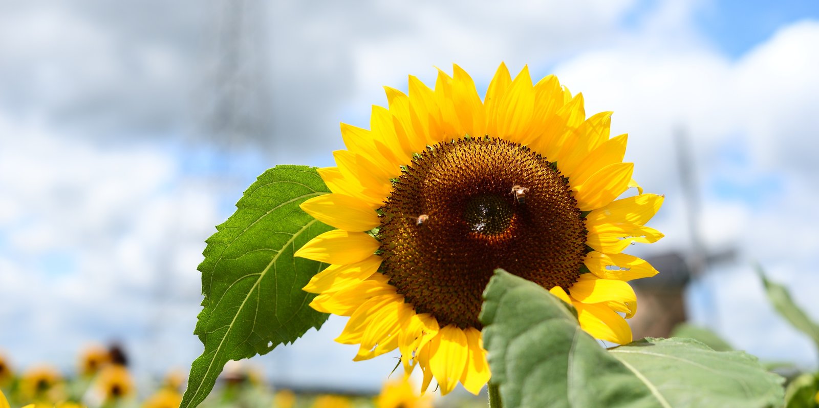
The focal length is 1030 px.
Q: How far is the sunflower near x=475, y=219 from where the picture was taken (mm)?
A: It's roughly 664 millimetres from the lens.
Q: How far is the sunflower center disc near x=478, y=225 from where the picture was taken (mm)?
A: It's roughly 662 millimetres from the lens.
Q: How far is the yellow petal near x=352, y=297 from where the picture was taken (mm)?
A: It's roughly 643 millimetres from the lens.
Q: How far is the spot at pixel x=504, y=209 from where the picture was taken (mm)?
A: It's roughly 669 millimetres from the lens.
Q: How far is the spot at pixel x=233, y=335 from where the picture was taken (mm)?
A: It's roughly 664 millimetres from the lens.
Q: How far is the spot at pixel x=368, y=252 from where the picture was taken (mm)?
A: It's roughly 663 millimetres from the lens.
